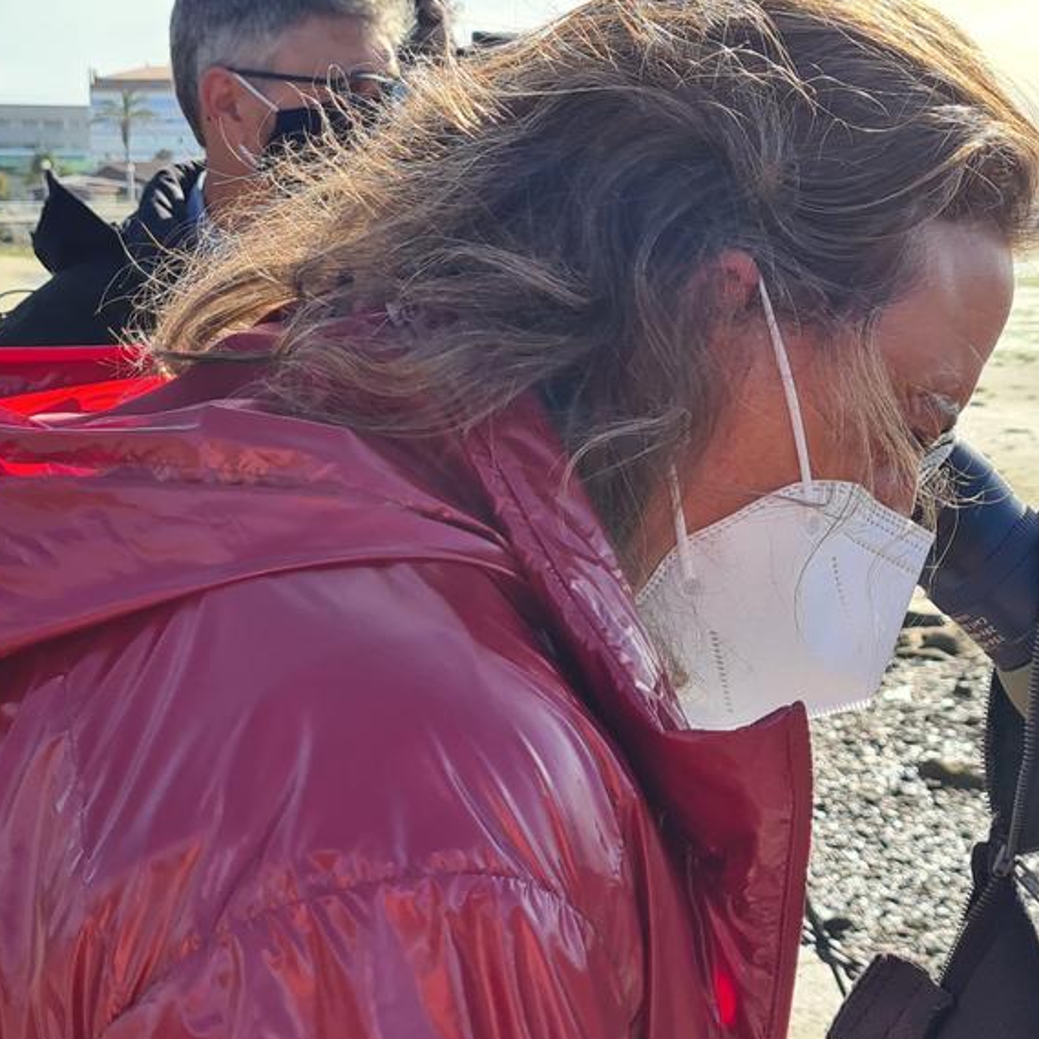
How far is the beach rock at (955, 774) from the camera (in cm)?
471.1
